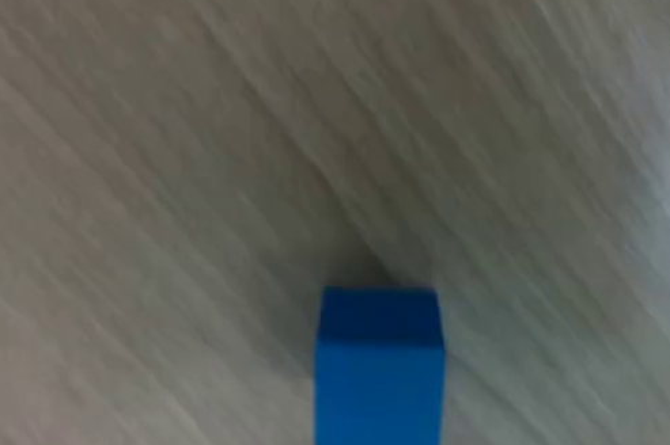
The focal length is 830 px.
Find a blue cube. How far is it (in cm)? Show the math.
Location: (379, 371)
Opposite edges: (315, 373), (445, 373)
Apparent size = 445 − 315 = 130 px
Actual size ≈ 2.5 cm
Distance = focal length × actual size / apparent size = 830 × 2.5 / 130 = 16.0 cm
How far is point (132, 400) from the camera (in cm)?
19.0
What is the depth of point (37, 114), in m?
0.17
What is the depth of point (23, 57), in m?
0.16
